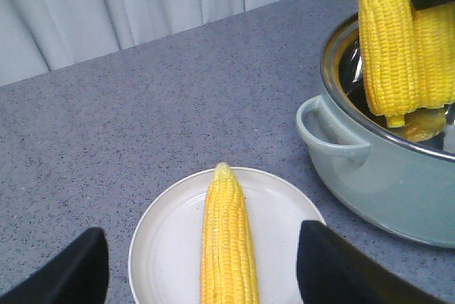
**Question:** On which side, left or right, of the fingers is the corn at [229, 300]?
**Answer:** right

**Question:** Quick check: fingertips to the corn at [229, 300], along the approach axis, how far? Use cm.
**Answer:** 14.3 cm

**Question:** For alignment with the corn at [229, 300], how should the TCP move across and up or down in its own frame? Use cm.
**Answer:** right 2.5 cm, down 15.5 cm

